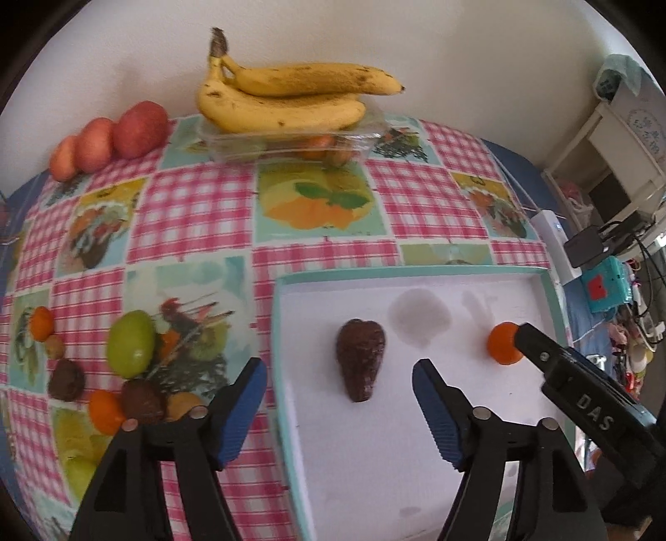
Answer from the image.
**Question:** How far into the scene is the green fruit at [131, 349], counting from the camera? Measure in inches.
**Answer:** 5.1 inches

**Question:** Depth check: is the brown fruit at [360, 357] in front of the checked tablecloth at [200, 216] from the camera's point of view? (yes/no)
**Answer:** Yes

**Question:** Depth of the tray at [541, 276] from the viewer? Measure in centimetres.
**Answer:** 23.0 centimetres

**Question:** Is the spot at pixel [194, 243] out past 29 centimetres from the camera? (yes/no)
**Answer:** No

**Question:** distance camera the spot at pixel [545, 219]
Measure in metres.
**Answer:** 0.278 metres

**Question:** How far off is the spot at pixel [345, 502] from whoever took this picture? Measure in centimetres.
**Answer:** 14.1 centimetres

